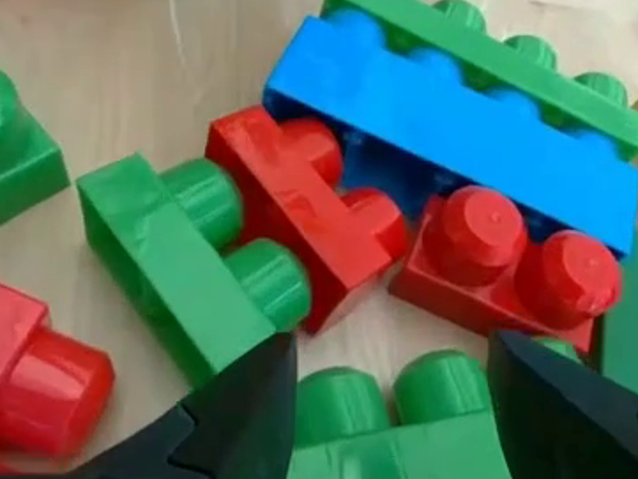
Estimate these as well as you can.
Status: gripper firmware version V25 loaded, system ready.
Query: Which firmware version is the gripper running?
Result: The gripper is running firmware version V25.
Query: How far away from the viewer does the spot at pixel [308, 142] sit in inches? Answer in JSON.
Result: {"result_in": 6.9}
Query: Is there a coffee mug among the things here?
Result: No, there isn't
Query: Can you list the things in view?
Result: Red, green and blue toy bricks, dark gripper fingers
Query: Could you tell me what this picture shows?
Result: Colourful plastic building bricks lie scattered on a pale surface, with two dark gripper fingers reaching in from the bottom.
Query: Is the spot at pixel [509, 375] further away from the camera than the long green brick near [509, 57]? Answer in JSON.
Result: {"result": false}
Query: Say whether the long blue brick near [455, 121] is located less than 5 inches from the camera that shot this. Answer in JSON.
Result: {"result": false}
